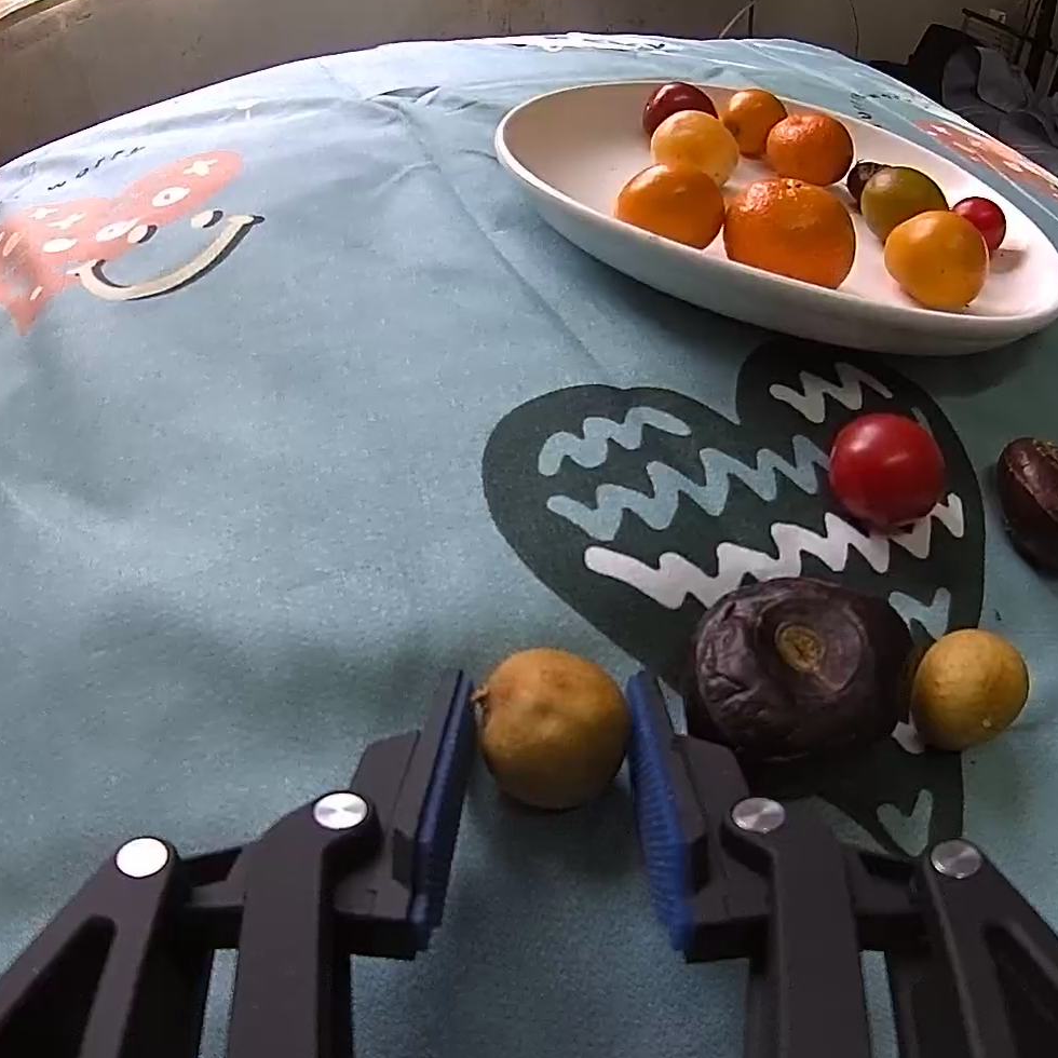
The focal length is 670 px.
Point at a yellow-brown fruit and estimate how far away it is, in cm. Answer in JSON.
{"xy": [553, 727], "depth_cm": 10.4}
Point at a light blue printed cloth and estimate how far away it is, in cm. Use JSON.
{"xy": [170, 484], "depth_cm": 14.9}
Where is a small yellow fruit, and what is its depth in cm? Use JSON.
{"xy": [971, 689], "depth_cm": 10.9}
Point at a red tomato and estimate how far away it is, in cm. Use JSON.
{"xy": [887, 470], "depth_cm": 14.5}
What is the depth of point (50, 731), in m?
0.107
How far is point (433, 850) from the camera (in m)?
0.075
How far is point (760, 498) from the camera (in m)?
0.158
